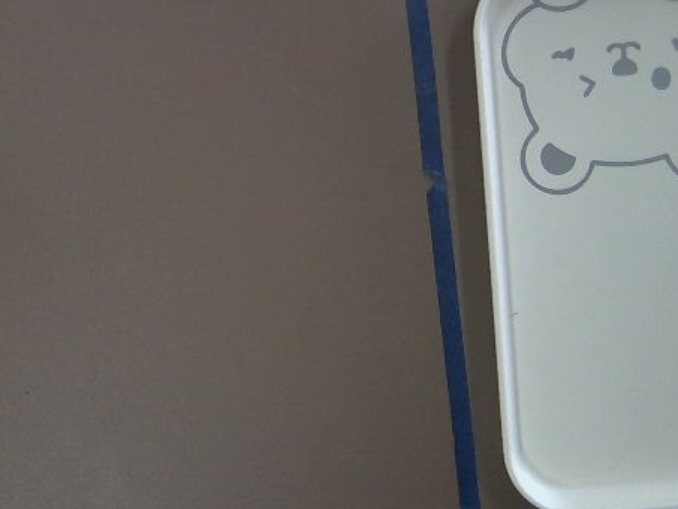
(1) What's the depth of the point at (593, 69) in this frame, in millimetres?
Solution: approx. 332 mm
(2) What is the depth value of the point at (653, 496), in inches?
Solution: approx. 13.9 in
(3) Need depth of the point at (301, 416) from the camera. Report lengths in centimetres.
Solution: approx. 35.2 cm
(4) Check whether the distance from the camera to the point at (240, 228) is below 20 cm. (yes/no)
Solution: no
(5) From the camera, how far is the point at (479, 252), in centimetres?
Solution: approx. 34.3 cm
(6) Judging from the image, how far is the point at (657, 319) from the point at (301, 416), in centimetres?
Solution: approx. 18.0 cm
